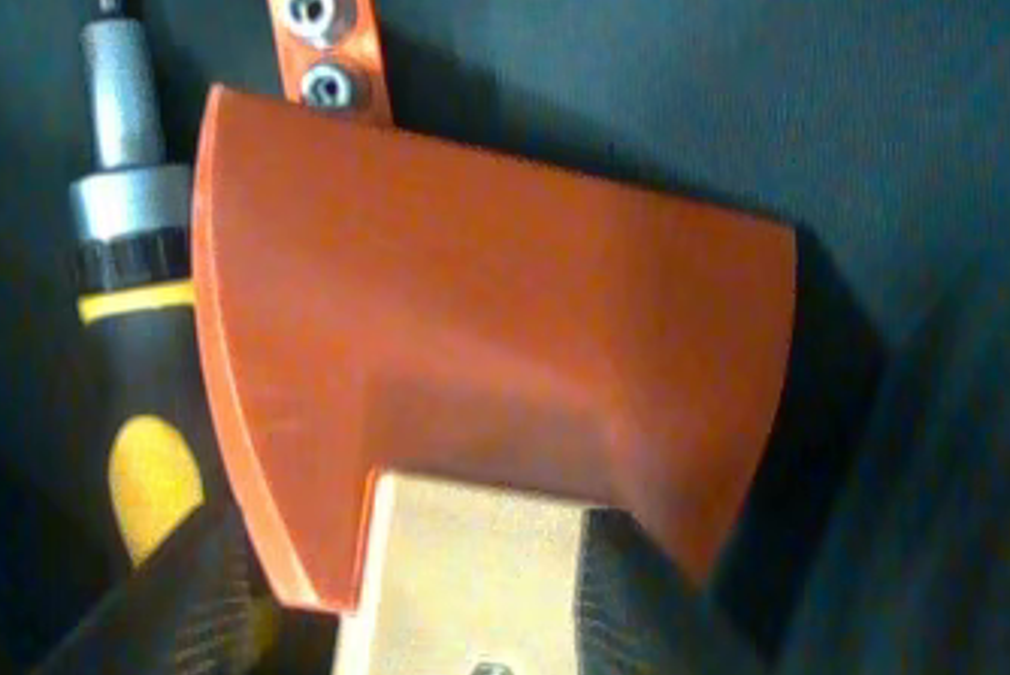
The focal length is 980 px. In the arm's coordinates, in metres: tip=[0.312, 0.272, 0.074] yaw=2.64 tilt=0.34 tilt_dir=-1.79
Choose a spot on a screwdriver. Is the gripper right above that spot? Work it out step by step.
Screwdriver: at (131, 198)
Where the gripper would land: (412, 531)
Gap right in the image ≈ -0.051 m
Gap up in the image ≈ 0.028 m
Image right, in the arm's axes = (cos(yaw), sin(yaw)) = (cos(2.64), sin(2.64)) = (-0.877, 0.481)
Image up, in the arm's axes = (-sin(yaw), cos(yaw)) = (-0.481, -0.877)
Move = gap right · image right + gap up · image up = -0.051 · (-0.877, 0.481) + 0.028 · (-0.481, -0.877) = (0.031, -0.049) m
Target = tip + move = (0.312, 0.272) + (0.031, -0.049) = (0.343, 0.223) m
Length of the move = √(0.031² + (-0.049)²) = 0.058 m
Lined up (within 0.02 m)? 0.058 ≥ 0.02, so no
